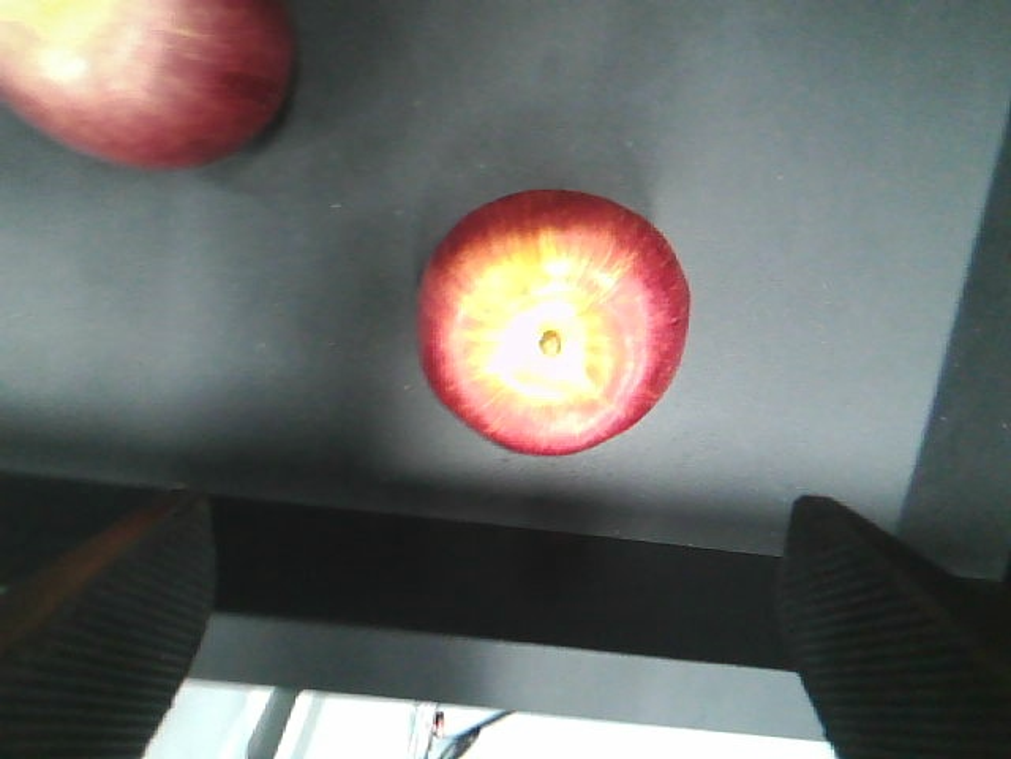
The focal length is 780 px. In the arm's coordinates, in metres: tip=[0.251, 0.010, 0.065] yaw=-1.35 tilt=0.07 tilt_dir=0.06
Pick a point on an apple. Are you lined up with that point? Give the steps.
Apple: pixel (553, 301)
Spot straight below the gripper: (503, 363)
Offset right in the picture ≈ 0.012 m
Offset up in the picture ≈ 0.018 m
Picture right, in the arm's axes = (cos(yaw), sin(yaw)) = (cos(-1.35), sin(-1.35)) = (0.219, -0.976)
Picture up, in the arm's axes = (-sin(yaw), cos(yaw)) = (0.976, 0.219)
Move = offset right × picture right + offset up × picture up = 0.012 × (0.219, -0.976) + 0.018 × (0.976, 0.219) = (0.020, -0.008) m
New position = tip + move = (0.251, 0.010) + (0.020, -0.008) = (0.271, 0.002) m
Distance to move = √(0.020² + (-0.008)²) = 0.022 m
Lined up (within 0.02 m)? 0.022 ≥ 0.02, so no
